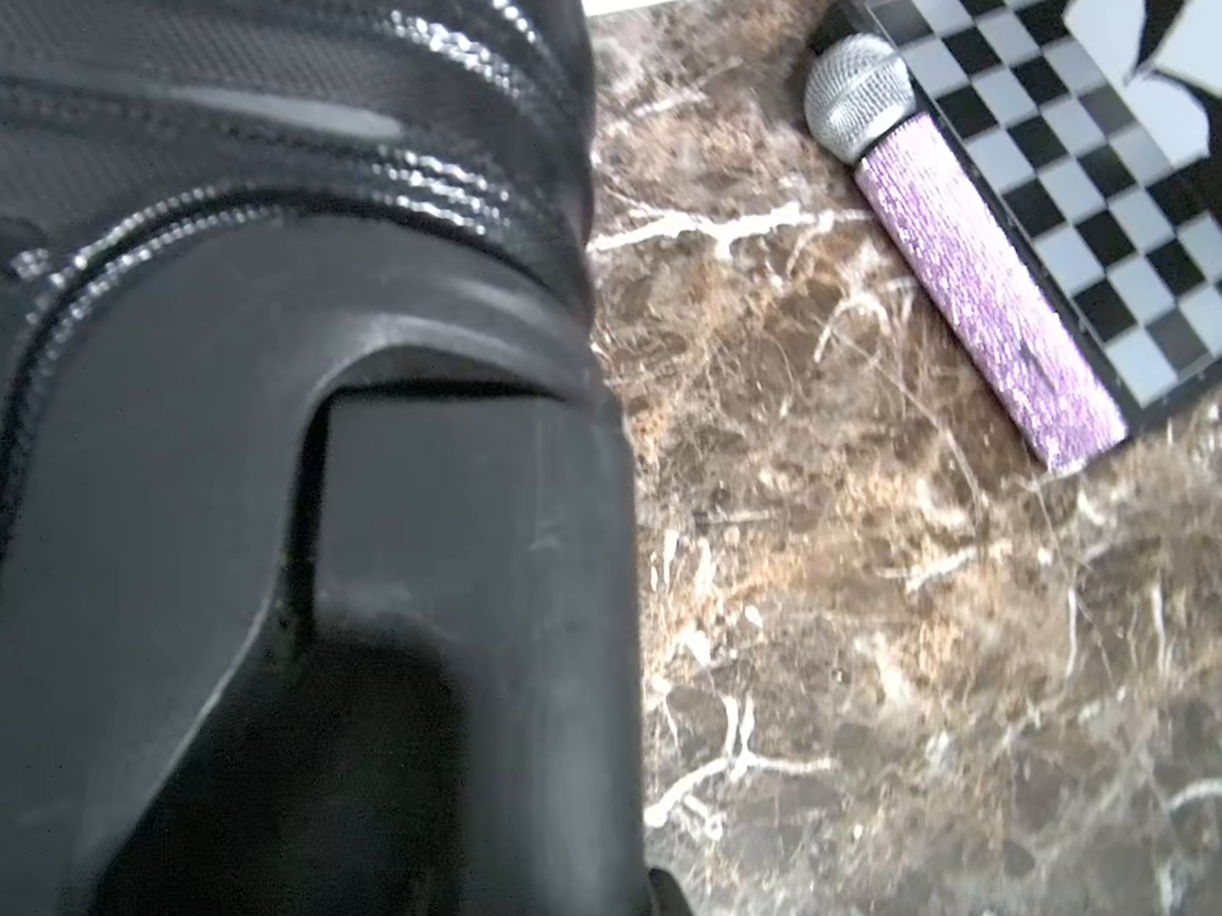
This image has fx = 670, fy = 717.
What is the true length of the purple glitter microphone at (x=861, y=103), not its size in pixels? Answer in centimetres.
24.3 centimetres.
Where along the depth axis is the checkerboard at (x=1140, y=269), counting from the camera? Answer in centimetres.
36.5 centimetres.
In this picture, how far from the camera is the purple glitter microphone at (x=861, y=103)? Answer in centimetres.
35.7 centimetres.
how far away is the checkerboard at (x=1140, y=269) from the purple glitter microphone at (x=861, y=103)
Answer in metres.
0.176 metres.
